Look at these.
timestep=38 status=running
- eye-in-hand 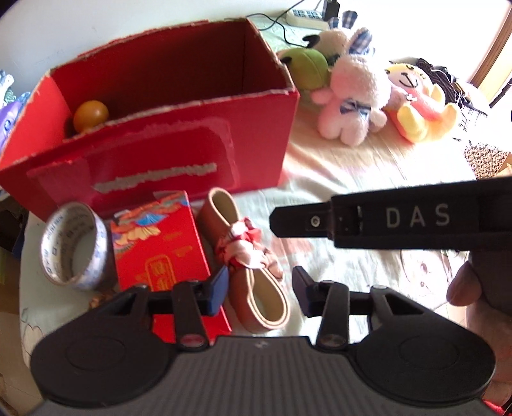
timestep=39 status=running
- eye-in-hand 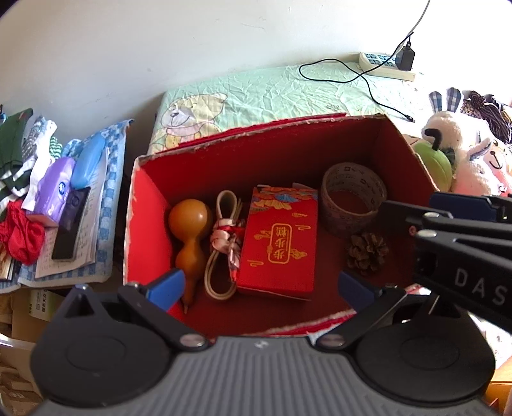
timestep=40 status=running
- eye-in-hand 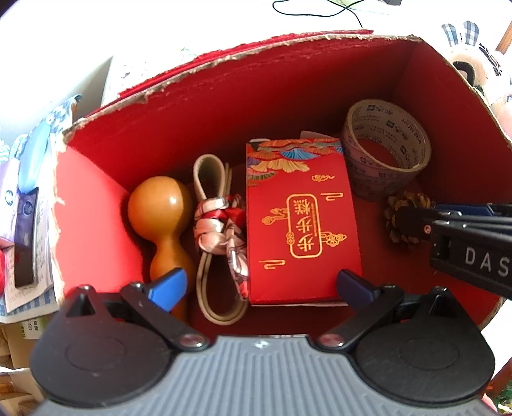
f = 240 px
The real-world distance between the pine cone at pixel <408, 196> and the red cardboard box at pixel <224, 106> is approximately seven inches.
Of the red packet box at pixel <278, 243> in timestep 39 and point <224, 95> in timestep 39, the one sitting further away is point <224, 95> in timestep 39.
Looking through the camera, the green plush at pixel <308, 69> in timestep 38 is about ten inches away.
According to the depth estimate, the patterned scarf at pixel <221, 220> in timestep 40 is seven inches from the camera.
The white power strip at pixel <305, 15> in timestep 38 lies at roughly twenty inches from the camera.
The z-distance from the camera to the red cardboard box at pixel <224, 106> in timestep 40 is six inches.
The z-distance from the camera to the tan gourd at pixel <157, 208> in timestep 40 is seven inches.
